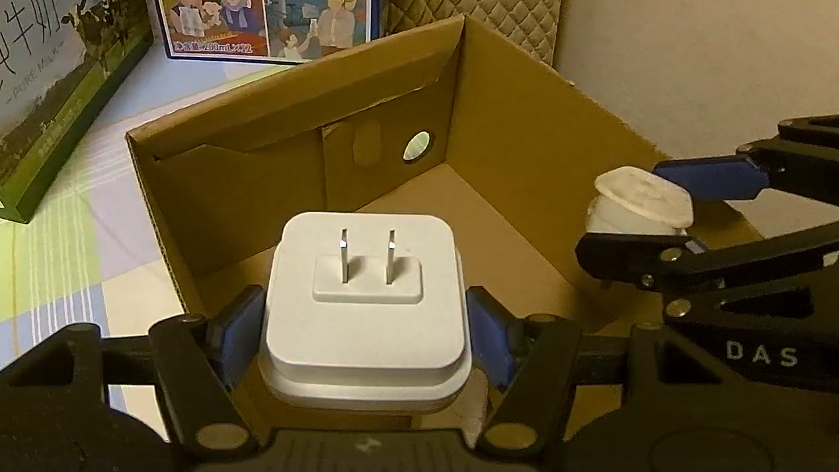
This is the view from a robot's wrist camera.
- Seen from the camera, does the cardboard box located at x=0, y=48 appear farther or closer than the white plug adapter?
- Farther.
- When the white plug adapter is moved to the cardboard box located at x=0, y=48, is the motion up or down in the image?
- Up.
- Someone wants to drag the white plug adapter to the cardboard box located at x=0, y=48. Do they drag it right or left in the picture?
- Left.
